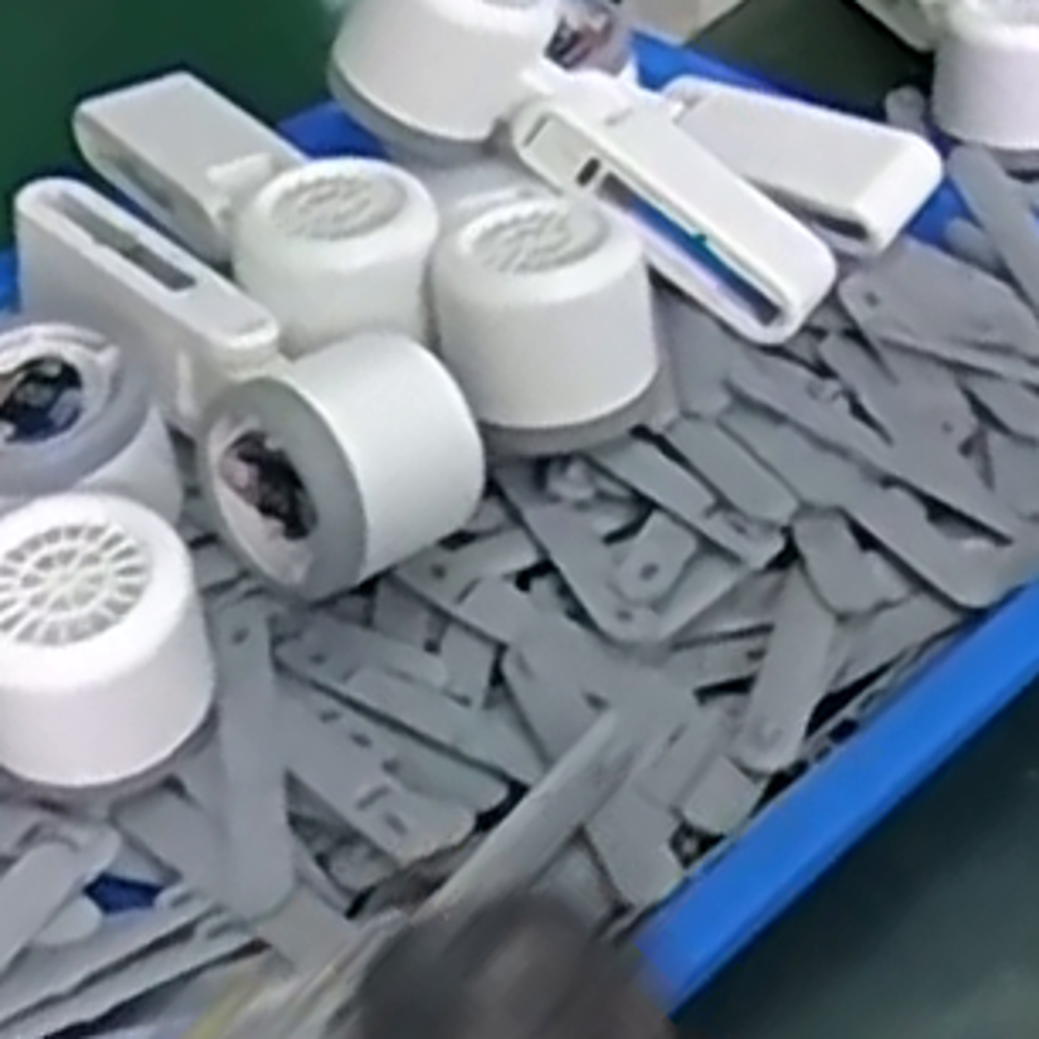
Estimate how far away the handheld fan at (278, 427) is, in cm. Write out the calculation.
Edges: (44, 178), (379, 576)
True size ≈ 14.1 cm
Apparent size = √((379 − 44)² + (576 − 178)²) = 520 px
Focal length ≈ 2090 px
Depth = focal length × true size ÷ apparent size = 2090 × 14.1 ÷ 520 = 56.7 cm
